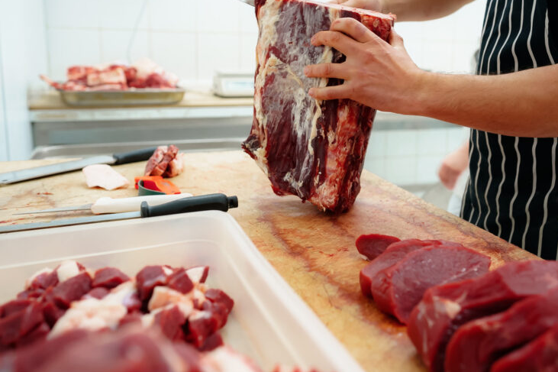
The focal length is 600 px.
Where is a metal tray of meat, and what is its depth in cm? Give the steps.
Location: (120, 97)
Endpoints: (62, 99), (183, 95)
Span in the image = sqrt((183 - 62)^2 + (99 - 95)^2) = 121 px
Physical span: about 37.0 cm
Depth = focal length * physical span / span in the image = 600 * 37.0 / 121 = 183.5 cm
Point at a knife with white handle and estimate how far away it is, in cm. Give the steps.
Location: (116, 205)
Endpoints: (16, 214), (191, 195)
Span in the image = sqrt((191 - 16)^2 + (214 - 195)^2) = 176 px
Physical span: about 26.8 cm
Depth = focal length * physical span / span in the image = 600 * 26.8 / 176 = 91.4 cm
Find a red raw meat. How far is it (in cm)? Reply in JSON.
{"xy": [303, 120], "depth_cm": 96.5}
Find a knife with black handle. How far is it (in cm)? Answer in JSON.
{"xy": [66, 167], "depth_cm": 118.2}
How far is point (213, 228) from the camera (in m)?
0.805
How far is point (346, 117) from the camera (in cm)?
95.0
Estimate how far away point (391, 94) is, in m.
0.877
